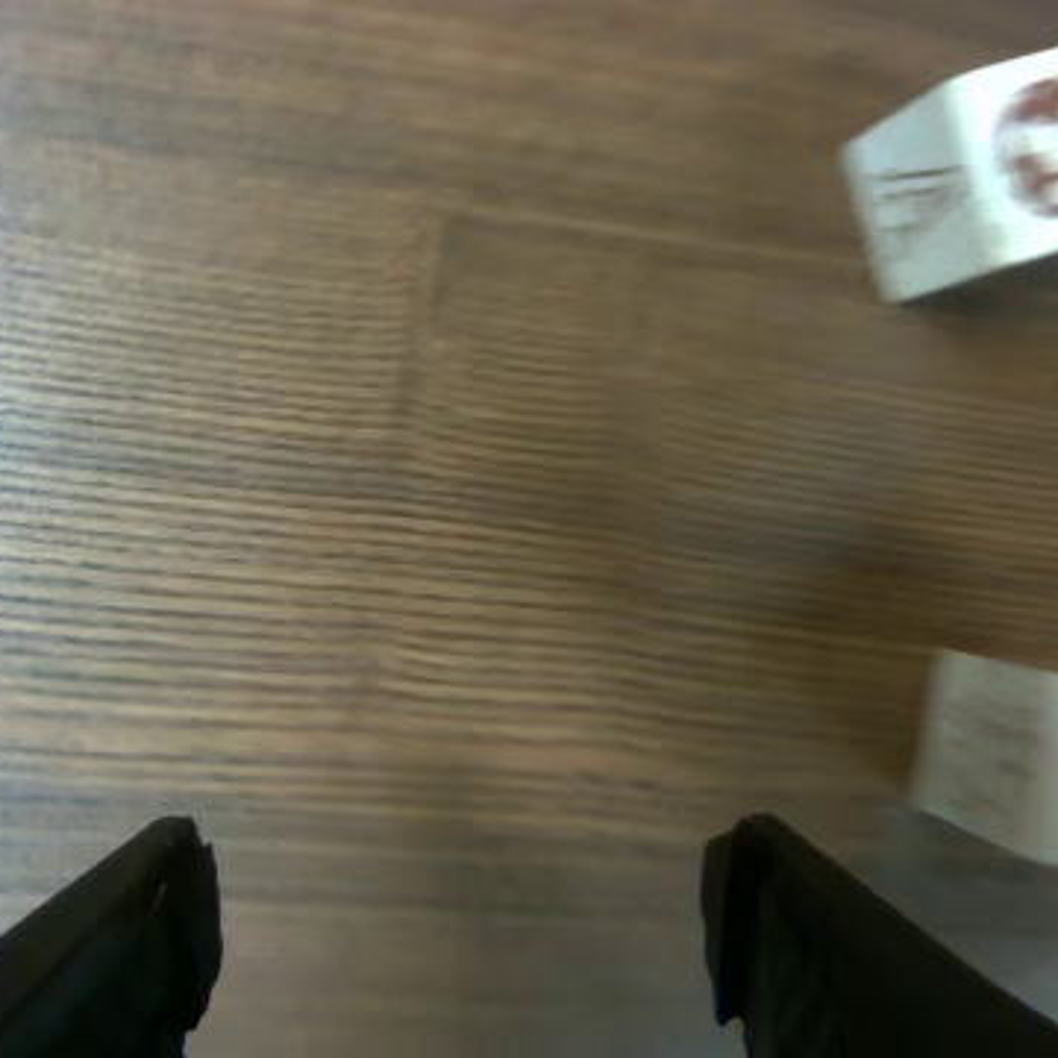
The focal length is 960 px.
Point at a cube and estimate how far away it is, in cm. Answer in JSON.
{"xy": [1006, 171], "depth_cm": 14.6}
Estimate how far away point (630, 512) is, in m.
0.17
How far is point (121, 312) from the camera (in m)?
0.15
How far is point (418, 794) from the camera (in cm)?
16.2
